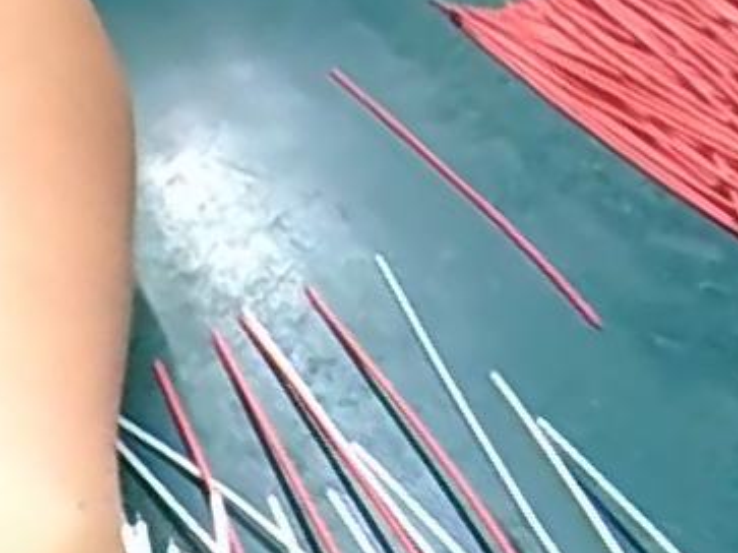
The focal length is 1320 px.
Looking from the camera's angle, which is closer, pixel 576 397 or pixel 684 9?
pixel 576 397

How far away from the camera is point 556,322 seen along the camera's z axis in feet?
0.953

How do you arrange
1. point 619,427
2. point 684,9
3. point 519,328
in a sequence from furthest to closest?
point 684,9
point 519,328
point 619,427

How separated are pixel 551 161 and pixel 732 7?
0.246ft

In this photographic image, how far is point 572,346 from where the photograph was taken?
282 millimetres

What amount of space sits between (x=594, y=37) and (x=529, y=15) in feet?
0.084

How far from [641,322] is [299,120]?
0.448 feet

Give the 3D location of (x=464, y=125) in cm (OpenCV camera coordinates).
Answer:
(2.6, -4.1, 36.3)

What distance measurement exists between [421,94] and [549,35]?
45mm

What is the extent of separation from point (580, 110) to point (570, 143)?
1.9 centimetres

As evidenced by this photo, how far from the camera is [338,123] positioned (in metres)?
0.378

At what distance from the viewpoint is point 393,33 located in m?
0.408

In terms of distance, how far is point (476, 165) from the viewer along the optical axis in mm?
345

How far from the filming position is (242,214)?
13.80 inches

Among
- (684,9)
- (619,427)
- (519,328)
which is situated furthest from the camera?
(684,9)

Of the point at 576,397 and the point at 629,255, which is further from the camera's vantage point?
the point at 629,255

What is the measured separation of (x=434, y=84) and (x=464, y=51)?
2.0cm

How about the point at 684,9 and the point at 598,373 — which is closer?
the point at 598,373

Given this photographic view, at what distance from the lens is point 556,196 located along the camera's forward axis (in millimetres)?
330

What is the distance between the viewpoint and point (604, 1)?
0.394m

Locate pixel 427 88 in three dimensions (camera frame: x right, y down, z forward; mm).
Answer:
(17, -54, 383)

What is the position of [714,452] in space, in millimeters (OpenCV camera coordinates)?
(68, 34, 252)

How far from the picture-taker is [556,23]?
395 millimetres
